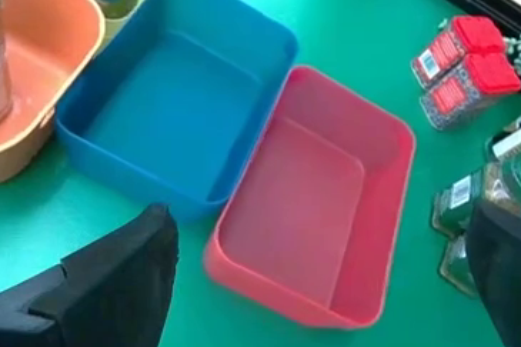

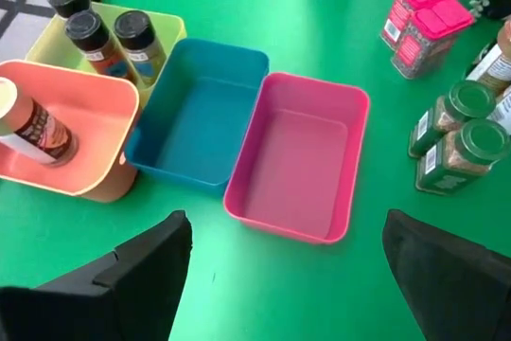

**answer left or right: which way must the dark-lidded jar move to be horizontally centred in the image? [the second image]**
Left.

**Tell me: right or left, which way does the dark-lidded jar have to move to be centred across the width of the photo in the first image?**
Left.

